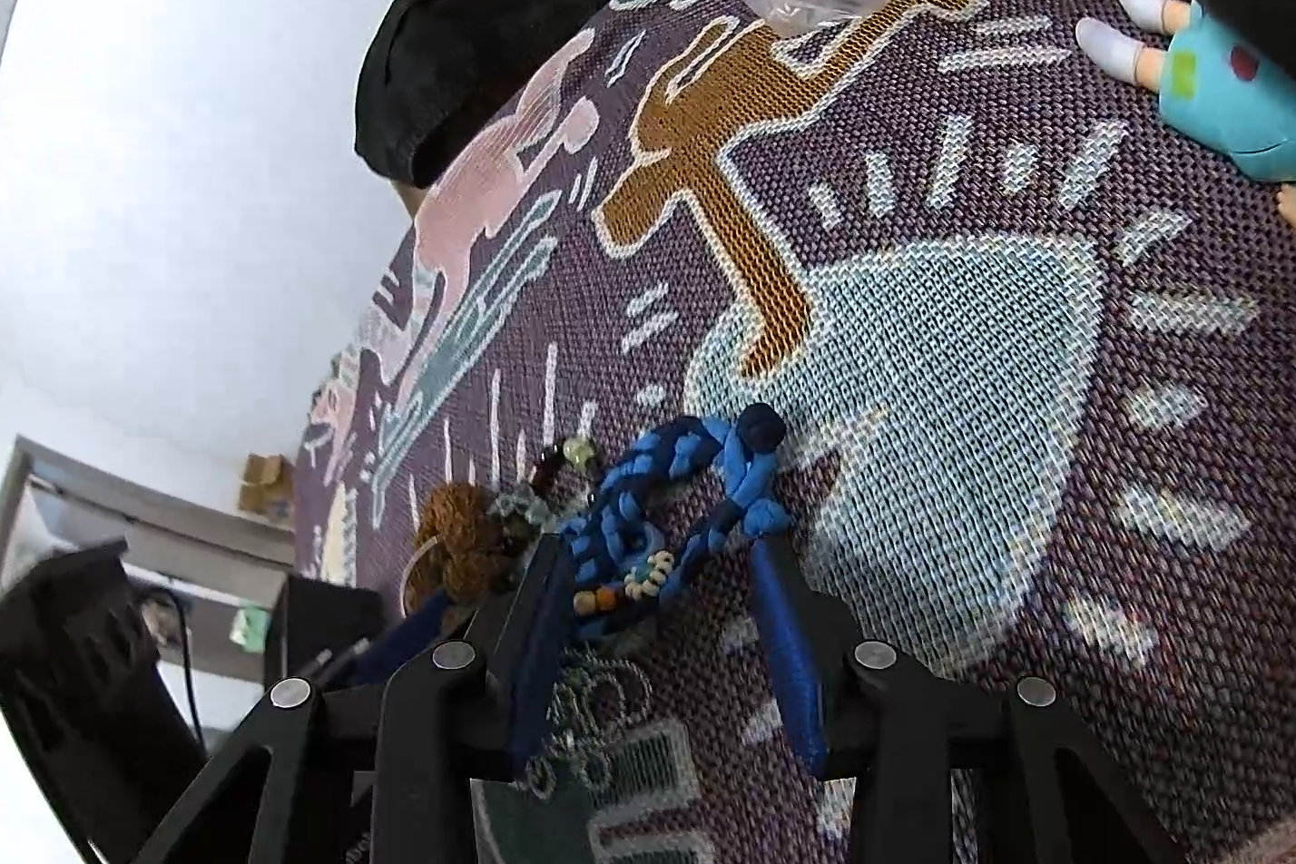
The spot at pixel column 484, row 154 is 1.8 cm above the table.
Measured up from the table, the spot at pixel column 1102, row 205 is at 0.0 cm.
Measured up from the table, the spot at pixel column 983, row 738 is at 2.4 cm.
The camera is 11.1 cm above the table.
